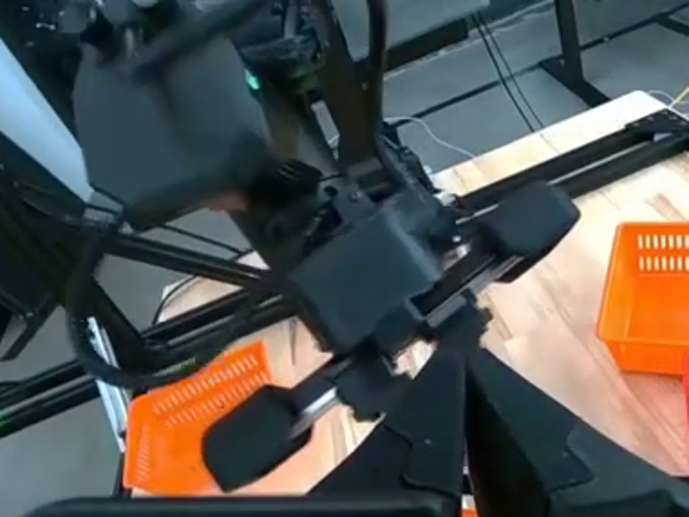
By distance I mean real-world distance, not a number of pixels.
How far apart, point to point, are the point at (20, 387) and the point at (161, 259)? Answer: 29.7 centimeters
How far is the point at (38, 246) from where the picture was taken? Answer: 64.7 centimeters
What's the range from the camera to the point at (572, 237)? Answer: 65.7 centimeters
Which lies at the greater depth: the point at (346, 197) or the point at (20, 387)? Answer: the point at (20, 387)
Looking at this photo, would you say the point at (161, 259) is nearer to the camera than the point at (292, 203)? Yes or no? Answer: no
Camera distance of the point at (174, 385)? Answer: 63.9 centimeters
